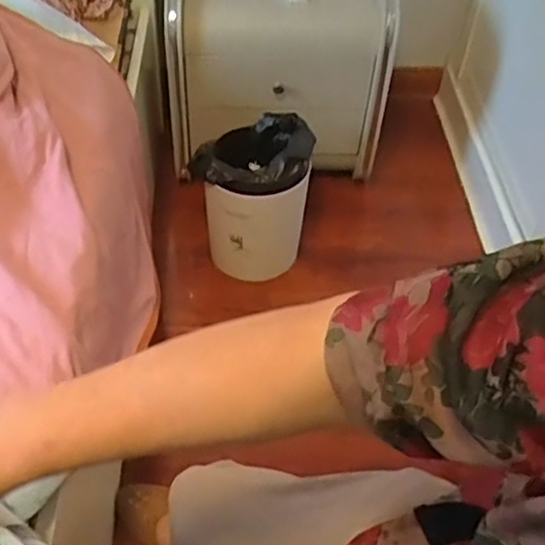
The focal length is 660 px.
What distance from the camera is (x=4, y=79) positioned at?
1.032 metres

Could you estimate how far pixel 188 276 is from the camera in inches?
59.66

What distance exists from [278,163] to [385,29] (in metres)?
0.442

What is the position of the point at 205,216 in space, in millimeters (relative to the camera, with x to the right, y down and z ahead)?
(-143, -118, 1390)

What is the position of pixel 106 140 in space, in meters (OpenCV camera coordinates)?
(-0.271, -0.216, 1.064)

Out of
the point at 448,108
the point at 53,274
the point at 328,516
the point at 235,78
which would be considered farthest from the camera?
the point at 448,108

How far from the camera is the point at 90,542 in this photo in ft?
3.270

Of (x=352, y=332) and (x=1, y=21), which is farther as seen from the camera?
(x=1, y=21)

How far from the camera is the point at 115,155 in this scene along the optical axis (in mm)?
1075

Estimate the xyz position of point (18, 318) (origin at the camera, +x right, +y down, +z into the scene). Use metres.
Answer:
(-0.323, 0.059, 0.824)

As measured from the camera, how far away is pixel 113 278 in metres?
0.998

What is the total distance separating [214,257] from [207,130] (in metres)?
0.316

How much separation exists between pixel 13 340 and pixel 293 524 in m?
0.427

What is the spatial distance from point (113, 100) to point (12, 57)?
7.16 inches

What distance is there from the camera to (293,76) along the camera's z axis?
149.2 cm

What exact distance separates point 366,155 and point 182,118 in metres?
0.474

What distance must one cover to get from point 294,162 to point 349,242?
25.0 cm

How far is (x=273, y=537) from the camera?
23.61 inches

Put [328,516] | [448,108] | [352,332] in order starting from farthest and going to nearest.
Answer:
[448,108], [328,516], [352,332]

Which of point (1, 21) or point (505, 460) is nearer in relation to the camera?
point (505, 460)

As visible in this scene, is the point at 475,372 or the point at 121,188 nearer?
the point at 475,372

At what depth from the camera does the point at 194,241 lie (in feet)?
4.730

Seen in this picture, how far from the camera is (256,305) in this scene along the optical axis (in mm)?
1443
